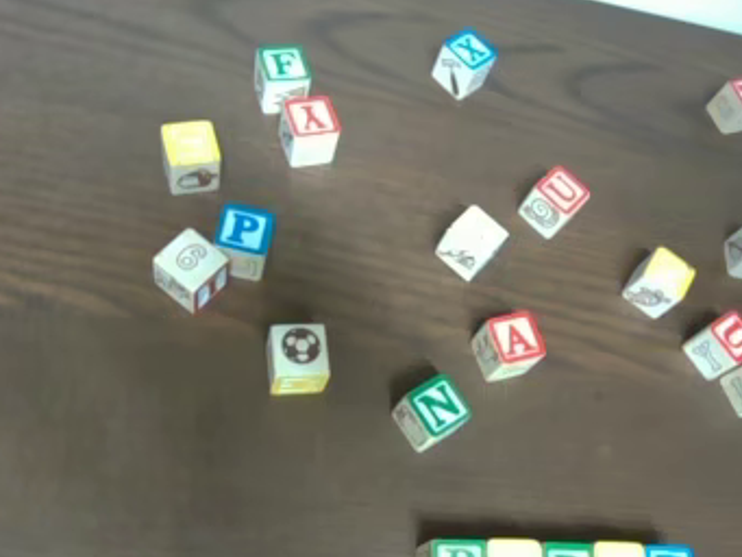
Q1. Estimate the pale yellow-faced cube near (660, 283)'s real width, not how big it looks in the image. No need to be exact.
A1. Roughly 4 centimeters.

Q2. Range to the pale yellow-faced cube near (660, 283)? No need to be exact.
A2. It's about 46 centimeters away.

